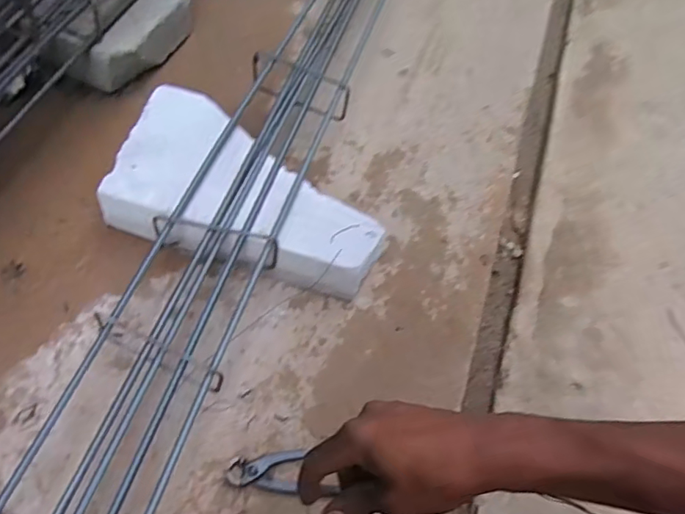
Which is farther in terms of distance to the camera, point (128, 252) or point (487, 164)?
point (487, 164)

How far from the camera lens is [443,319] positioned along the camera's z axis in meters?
0.709

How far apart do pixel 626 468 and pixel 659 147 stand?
2.643 ft

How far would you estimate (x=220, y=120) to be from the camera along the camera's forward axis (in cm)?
70.2

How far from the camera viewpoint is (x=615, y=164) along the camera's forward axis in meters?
0.907

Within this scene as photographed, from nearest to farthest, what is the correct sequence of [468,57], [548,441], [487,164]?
[548,441]
[487,164]
[468,57]

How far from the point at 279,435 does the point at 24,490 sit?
11.03 inches

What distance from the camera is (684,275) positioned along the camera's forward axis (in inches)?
32.69

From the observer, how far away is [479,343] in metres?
0.725

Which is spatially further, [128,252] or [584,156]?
[584,156]

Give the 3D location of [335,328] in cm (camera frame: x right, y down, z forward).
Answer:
(-1.3, 9.2, 66.5)

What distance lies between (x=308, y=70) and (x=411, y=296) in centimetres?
34.8

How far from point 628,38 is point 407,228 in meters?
0.633

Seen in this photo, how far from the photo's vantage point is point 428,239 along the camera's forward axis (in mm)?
774

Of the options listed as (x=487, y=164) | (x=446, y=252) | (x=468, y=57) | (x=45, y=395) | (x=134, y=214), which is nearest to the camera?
(x=45, y=395)

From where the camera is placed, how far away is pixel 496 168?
86.5cm

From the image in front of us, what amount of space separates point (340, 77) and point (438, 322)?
360mm

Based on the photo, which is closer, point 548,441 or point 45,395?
point 548,441

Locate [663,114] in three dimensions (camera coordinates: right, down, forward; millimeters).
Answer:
(518, -230, 1020)

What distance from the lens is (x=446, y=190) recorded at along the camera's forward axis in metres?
0.826

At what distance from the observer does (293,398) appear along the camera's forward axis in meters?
0.602

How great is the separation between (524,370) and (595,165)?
382 millimetres

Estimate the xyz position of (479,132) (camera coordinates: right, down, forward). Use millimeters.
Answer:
(204, -192, 905)
